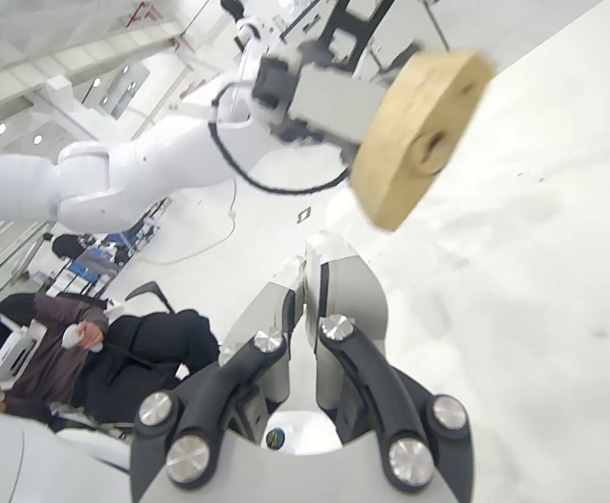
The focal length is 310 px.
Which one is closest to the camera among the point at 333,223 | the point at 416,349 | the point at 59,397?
the point at 416,349

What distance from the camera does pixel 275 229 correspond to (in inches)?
99.84

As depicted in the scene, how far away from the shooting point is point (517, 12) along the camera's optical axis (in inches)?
78.13

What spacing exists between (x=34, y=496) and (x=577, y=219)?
561 mm

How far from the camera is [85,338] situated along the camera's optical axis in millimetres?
1002

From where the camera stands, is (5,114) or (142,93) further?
(142,93)

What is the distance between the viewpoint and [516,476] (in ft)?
0.541

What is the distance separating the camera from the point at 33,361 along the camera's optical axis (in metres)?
0.984

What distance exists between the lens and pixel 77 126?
4277 millimetres

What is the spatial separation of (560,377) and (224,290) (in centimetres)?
242.7

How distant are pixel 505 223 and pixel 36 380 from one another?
142.0 centimetres

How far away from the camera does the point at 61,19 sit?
12.534 ft

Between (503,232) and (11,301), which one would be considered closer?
(503,232)

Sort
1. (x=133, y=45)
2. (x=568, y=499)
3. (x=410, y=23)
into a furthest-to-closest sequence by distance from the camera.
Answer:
1. (x=133, y=45)
2. (x=410, y=23)
3. (x=568, y=499)

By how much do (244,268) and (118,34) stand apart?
504.2 cm

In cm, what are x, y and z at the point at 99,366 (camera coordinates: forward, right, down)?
(104.2, -74.4, 42.0)

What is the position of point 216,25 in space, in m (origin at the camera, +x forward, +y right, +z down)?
(4.992, -1.484, -3.906)

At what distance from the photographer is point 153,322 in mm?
1145

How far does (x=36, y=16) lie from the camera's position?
11.289 feet

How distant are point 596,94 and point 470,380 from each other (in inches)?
11.85

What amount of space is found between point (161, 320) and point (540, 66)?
4.104 ft

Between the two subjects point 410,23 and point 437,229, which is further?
point 410,23

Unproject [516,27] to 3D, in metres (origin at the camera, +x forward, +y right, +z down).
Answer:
(1.866, 1.360, -1.435)
